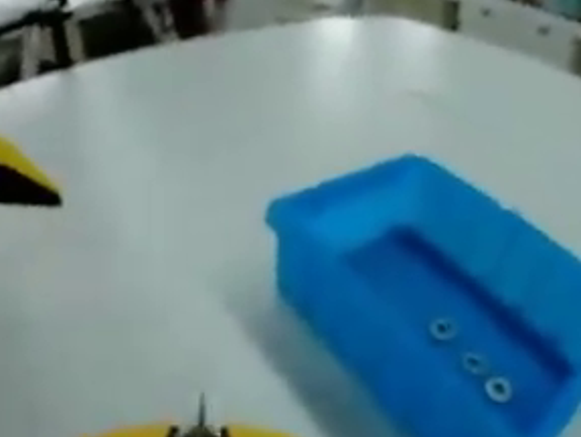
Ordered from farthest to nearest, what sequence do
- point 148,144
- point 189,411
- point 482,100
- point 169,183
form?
point 482,100, point 148,144, point 169,183, point 189,411

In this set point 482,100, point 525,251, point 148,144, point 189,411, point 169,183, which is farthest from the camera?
point 482,100

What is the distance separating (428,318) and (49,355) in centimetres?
20.3

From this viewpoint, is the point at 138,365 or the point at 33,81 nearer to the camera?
the point at 138,365

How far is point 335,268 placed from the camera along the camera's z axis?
0.598 ft

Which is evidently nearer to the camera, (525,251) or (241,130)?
(525,251)

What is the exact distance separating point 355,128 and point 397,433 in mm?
323

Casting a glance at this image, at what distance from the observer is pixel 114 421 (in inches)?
6.43

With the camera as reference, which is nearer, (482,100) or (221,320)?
(221,320)

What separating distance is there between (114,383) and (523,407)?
0.203 m

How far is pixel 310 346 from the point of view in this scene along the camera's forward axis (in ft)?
0.692

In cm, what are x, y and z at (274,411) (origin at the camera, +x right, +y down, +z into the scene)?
(-0.4, 8.6, 17.8)

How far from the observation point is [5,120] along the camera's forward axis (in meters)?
0.446

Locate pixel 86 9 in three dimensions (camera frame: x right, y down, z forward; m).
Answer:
(-0.884, -0.969, 1.617)

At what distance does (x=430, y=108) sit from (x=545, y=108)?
0.771 feet

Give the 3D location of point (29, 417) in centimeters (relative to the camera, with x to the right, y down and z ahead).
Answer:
(-11.5, 9.5, 15.5)

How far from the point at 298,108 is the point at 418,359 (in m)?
0.371

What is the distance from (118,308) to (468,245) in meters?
0.209

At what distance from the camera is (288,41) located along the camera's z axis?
760 mm

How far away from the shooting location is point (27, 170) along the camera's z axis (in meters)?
0.162

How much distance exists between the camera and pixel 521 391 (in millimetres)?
187

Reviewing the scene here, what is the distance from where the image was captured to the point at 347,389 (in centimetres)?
19.1

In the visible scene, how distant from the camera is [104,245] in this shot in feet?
0.860
